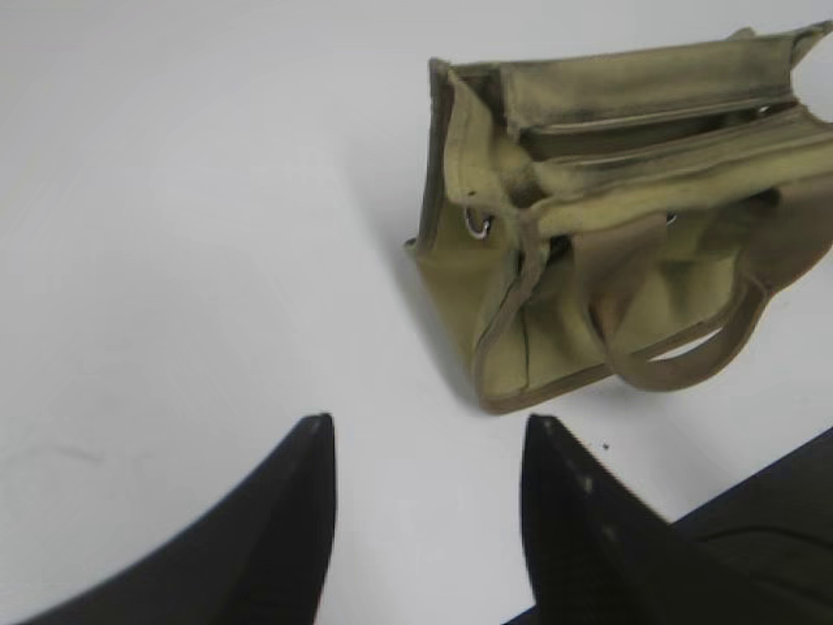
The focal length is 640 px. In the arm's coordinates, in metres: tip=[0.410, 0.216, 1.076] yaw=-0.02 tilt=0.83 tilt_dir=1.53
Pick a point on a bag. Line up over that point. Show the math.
Bag: at (612, 261)
Spot straight below the gripper: (411, 570)
Error right in the picture: about 0.093 m
Error up in the picture: about 0.129 m
Picture right, in the arm's axes = (cos(yaw), sin(yaw)) = (cos(-0.02), sin(-0.02)) = (1.000, -0.020)
Picture up, in the arm's axes = (-sin(yaw), cos(yaw)) = (0.020, 1.000)
Move = error right * picture right + error up * picture up = 0.093 * (1.000, -0.020) + 0.129 * (0.020, 1.000) = (0.096, 0.127) m
Goal = tip + move = (0.410, 0.216) + (0.096, 0.127) = (0.506, 0.343) m
Length of the move = sqrt(0.096^2 + 0.127^2) = 0.159 m
Lined up before the move (within 0.02 m)? 0.159 >= 0.02, so no
